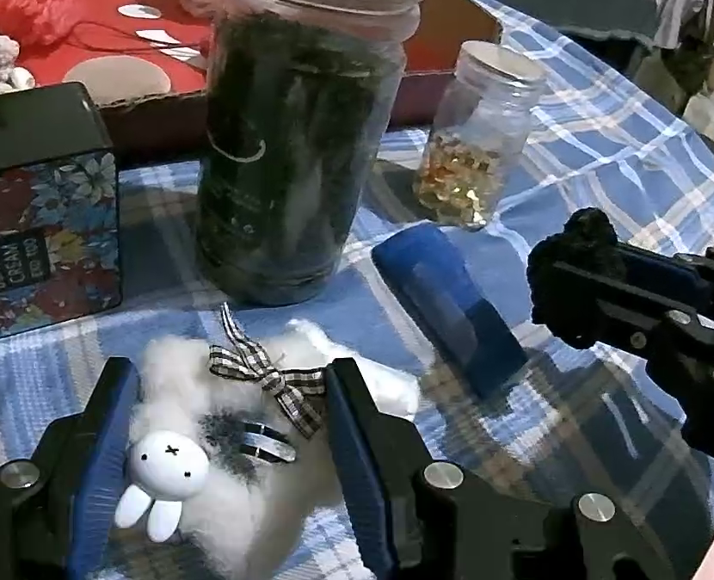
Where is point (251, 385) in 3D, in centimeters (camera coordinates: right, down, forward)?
(-2.3, 2.2, 11.6)

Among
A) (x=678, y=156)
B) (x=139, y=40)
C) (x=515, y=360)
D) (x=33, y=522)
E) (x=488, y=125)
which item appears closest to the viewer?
(x=33, y=522)

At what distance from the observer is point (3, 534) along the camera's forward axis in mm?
56

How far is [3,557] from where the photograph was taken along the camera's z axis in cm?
5.2

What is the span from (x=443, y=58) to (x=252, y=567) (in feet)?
0.98

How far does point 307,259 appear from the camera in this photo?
175 millimetres

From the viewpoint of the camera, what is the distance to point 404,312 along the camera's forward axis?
201 mm

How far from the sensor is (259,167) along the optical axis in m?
0.14

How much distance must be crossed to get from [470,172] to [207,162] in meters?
0.12

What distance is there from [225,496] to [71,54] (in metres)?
0.26

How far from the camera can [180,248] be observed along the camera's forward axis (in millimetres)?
188

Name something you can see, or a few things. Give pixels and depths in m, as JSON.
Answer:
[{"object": "white fluffy hair clip", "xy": [233, 447], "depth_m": 0.109}]

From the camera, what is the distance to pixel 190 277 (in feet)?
0.59

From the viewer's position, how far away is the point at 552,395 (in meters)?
0.20

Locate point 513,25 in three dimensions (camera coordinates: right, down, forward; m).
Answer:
(0.184, -0.273, 0.507)

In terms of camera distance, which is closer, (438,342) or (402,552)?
(402,552)

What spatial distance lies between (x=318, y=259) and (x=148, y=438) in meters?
0.10

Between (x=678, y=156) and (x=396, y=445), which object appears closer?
(x=396, y=445)
